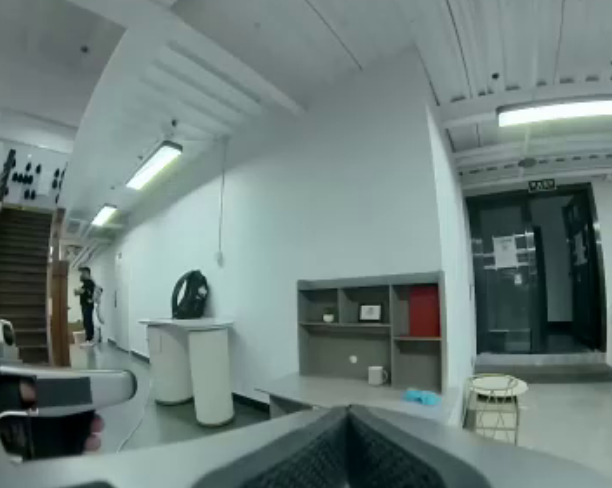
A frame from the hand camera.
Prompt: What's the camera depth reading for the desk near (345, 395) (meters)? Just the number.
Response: 1.15

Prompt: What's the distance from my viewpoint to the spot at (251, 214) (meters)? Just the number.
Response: 2.31

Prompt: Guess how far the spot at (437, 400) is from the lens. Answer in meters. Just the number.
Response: 0.93

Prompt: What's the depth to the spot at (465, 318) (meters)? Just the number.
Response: 1.77

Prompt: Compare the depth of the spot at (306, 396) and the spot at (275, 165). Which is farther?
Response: spot at (275, 165)

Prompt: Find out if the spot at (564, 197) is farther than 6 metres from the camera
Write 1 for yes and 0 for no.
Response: 0

